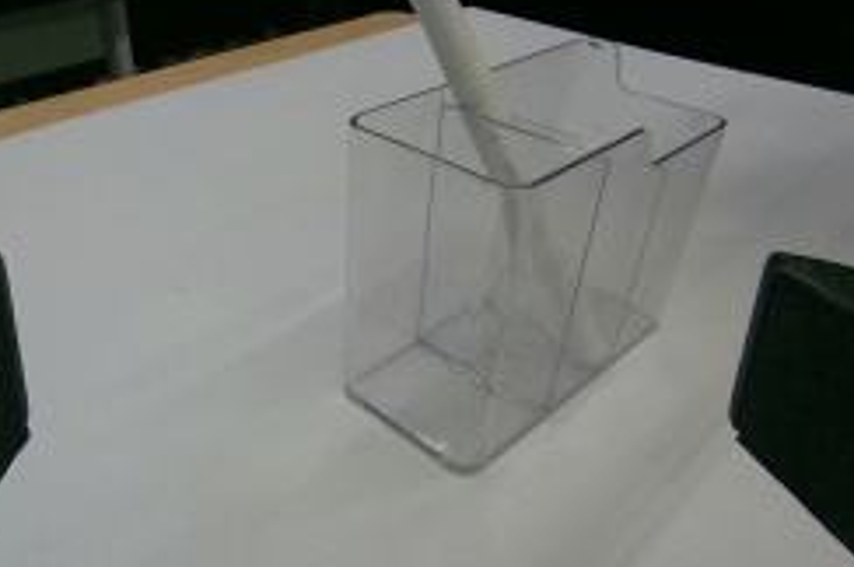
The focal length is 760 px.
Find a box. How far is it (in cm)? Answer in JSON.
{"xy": [526, 267], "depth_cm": 20.2}
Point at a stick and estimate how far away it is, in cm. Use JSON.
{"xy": [463, 61], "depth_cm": 23.7}
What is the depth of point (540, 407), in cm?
25.6
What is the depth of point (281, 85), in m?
0.540
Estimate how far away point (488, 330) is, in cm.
21.3
